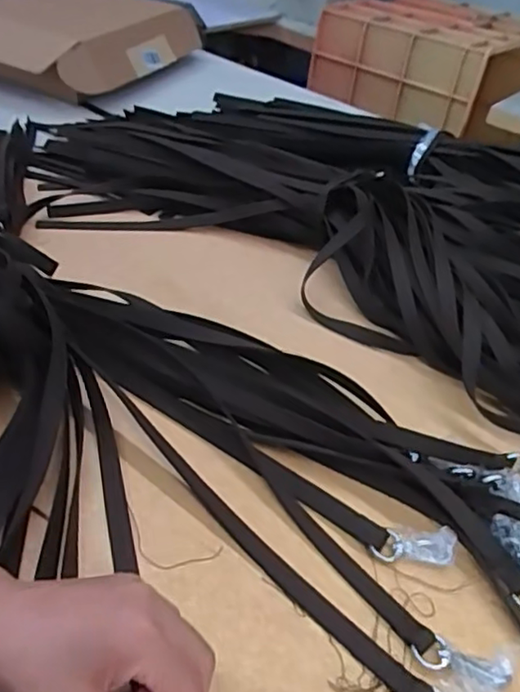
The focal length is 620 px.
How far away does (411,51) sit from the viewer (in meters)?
1.39

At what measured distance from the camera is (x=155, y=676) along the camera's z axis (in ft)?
0.98

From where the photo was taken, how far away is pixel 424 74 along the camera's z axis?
1.41m

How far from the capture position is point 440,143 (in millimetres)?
852

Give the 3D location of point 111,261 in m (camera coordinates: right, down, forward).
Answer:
(-0.173, -0.098, 0.713)

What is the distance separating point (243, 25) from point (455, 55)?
539mm

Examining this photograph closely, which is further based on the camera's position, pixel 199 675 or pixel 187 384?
pixel 187 384

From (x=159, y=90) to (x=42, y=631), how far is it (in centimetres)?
97.4

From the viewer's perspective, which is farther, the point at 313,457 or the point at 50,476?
the point at 313,457

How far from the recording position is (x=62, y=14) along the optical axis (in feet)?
3.31

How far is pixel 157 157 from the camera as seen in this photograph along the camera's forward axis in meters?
0.81

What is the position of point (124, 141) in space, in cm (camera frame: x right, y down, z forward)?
(-18.4, -27.8, 82.7)

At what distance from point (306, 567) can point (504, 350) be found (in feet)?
0.92

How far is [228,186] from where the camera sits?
30.04 inches

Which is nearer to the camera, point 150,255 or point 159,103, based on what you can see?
point 150,255

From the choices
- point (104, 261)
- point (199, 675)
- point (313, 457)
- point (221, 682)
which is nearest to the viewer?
point (199, 675)

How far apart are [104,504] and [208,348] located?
0.17m

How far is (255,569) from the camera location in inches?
16.84

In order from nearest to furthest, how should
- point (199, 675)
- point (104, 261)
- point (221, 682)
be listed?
point (199, 675)
point (221, 682)
point (104, 261)

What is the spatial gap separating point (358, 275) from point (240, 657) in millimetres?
437

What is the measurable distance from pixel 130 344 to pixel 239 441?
0.432ft

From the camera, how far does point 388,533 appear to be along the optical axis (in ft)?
1.49

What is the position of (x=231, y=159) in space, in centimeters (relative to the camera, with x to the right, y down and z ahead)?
(-3.6, -23.9, 78.4)
